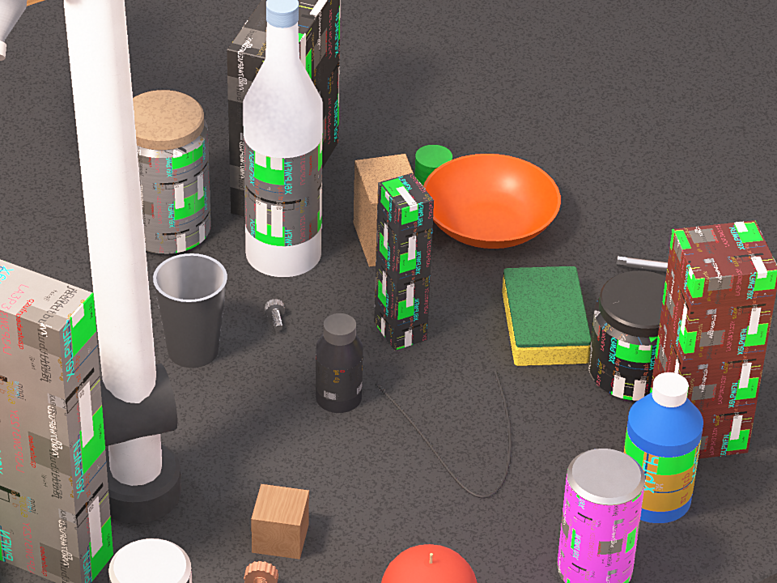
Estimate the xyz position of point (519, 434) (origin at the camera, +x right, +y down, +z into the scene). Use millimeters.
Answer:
(121, 133, 2201)

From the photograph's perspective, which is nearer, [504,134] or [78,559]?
[78,559]

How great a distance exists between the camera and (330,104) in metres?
2.46

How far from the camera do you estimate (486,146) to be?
252.8cm

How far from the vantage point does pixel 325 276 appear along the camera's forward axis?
7.749ft

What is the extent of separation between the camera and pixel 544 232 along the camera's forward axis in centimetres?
242.2

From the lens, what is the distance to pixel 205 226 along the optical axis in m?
2.38

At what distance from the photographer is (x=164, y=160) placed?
2.29m

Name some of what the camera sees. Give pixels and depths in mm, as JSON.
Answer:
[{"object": "can", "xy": [600, 517], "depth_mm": 1984}, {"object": "bowl", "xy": [492, 200], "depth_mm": 2453}]

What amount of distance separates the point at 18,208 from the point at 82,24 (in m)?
0.64

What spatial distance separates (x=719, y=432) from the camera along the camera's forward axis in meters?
2.16

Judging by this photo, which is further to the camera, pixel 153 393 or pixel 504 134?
pixel 504 134

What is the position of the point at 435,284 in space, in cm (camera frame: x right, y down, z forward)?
(4.6, -0.7, 235.7)

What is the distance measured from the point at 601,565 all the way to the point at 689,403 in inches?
6.46

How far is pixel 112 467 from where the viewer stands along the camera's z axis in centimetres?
209.2

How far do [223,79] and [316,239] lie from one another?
1.082 feet

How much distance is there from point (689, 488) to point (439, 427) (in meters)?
0.24

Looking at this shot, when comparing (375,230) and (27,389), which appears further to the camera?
(375,230)
